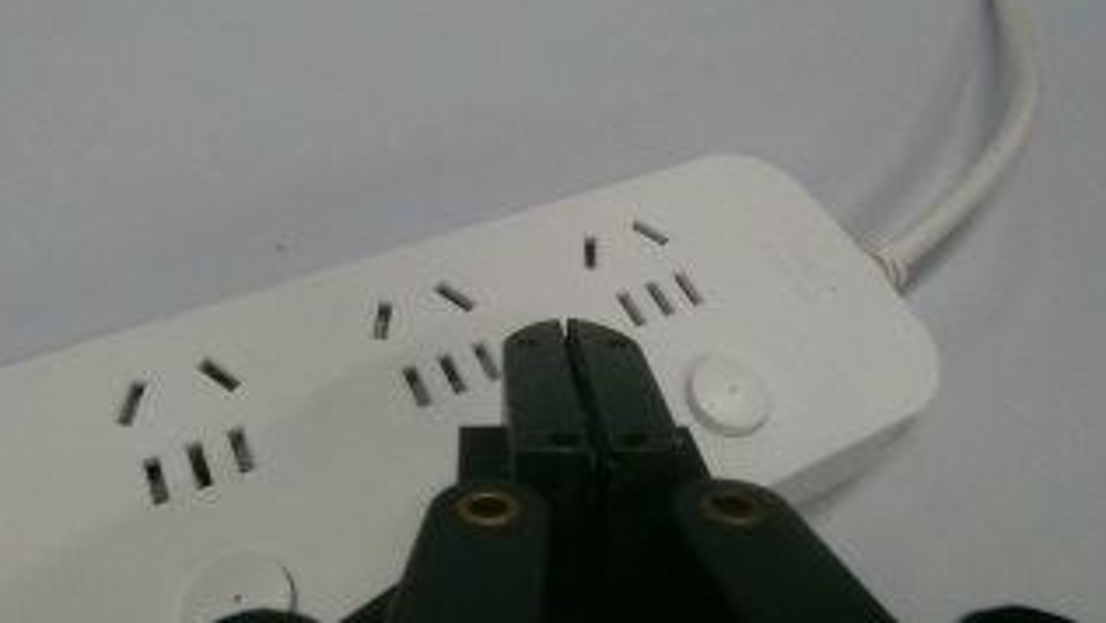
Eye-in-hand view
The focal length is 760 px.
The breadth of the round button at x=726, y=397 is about 1.4 cm.
